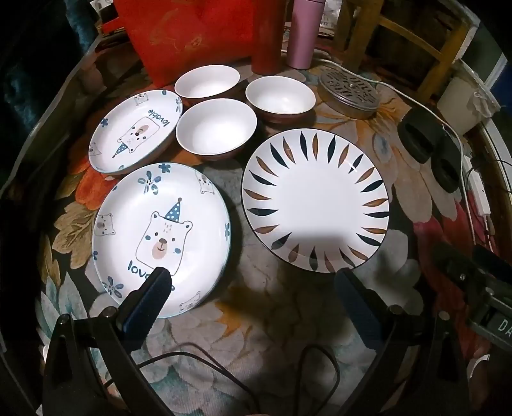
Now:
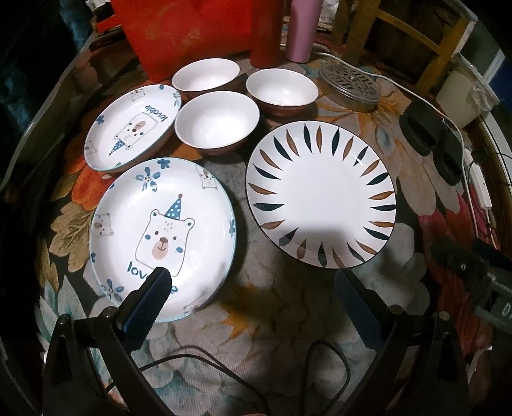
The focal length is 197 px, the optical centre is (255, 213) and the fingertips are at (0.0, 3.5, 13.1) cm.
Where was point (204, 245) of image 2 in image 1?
[201, 247]
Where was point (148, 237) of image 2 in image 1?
[148, 238]
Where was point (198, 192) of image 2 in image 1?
[197, 196]
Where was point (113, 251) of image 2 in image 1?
[114, 250]
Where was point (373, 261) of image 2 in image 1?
[365, 266]
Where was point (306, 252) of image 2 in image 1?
[297, 256]
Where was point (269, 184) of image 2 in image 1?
[264, 190]
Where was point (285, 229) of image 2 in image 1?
[278, 234]
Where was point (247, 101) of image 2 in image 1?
[246, 108]
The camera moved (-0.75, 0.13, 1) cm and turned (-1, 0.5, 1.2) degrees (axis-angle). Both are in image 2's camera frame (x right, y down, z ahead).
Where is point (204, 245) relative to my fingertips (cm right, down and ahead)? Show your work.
Match in image 1: (201, 247)
Lens distortion: small
Without the rotation = (201, 247) rotated by (1, -0.5, -1.2) degrees = (200, 245)
Disparity in x = 200 − 204 = -4 px, too small to triangulate
Depth ≈ 21.3 cm
Right of the camera ≈ -5.6 cm
Down from the camera ≈ 3.6 cm
Offset = (right, down, depth) − fingertips = (-5.6, 3.6, 21.3) − (0.0, 3.5, 13.1) = (-5.6, 0.1, 8.2) cm
Would the fingertips close on that exact spot? no
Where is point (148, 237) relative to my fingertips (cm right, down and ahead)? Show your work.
Match in image 1: (148, 238)
Lens distortion: too large to triangulate
Depth ≈ 21.3 cm
Right of the camera ≈ -12.9 cm
Down from the camera ≈ 2.9 cm
Offset = (right, down, depth) − fingertips = (-12.9, 2.9, 21.3) − (0.0, 3.5, 13.1) = (-12.9, -0.6, 8.2) cm
Would the fingertips close on that exact spot? no
